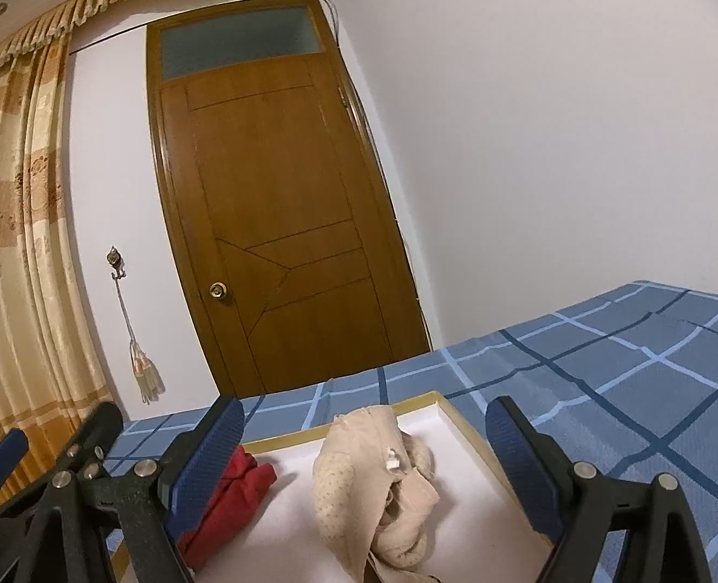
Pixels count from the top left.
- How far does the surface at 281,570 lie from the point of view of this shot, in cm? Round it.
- 17 cm
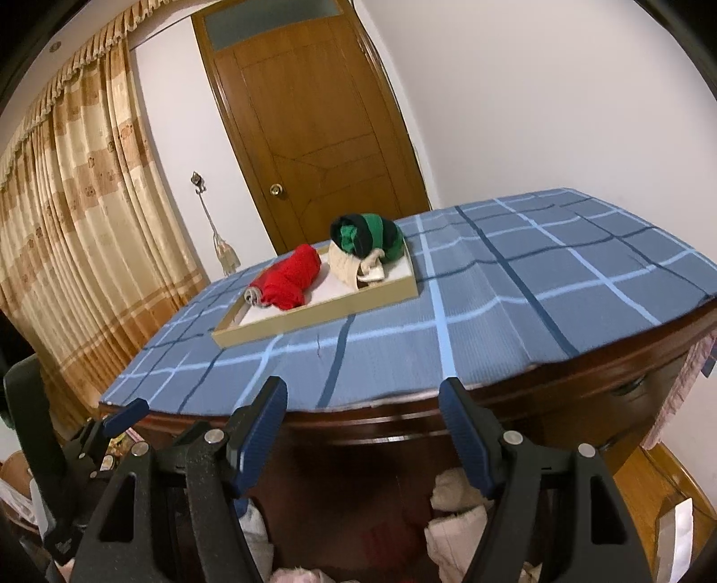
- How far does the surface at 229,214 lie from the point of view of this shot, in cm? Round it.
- 130 cm
